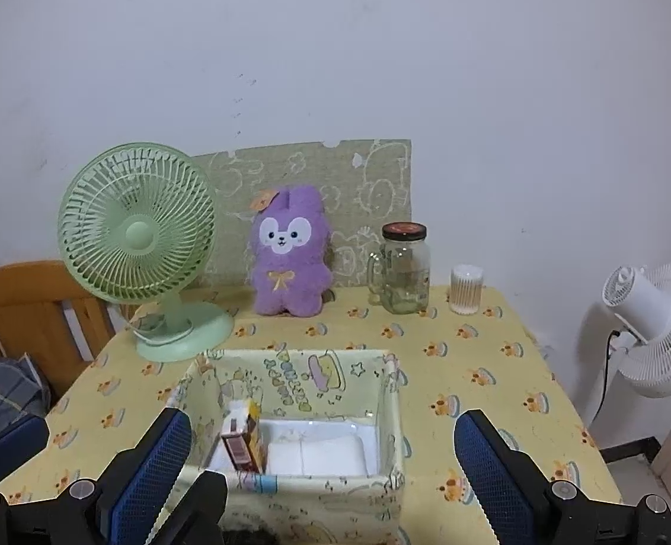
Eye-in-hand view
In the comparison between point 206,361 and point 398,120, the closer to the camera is point 206,361.
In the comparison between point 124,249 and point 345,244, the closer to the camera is point 124,249.
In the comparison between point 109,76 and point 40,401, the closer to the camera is point 109,76.
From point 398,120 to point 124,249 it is 0.48 m.
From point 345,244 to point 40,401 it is 0.93 m.
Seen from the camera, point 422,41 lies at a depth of 0.54 m.
